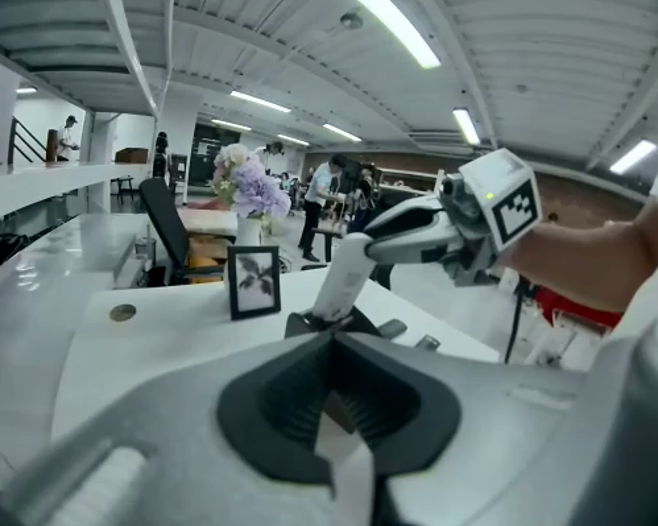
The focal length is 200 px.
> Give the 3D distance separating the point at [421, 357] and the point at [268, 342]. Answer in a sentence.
In the real scene, the point at [421, 357] and the point at [268, 342] are separated by 34.3 centimeters, point to point.
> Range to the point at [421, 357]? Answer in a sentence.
In this image, the depth of the point at [421, 357] is roughly 7.9 centimeters.
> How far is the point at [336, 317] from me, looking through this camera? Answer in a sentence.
The point at [336, 317] has a depth from the camera of 28.4 centimeters.
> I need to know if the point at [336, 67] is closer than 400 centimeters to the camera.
Yes
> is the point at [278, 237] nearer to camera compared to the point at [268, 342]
No
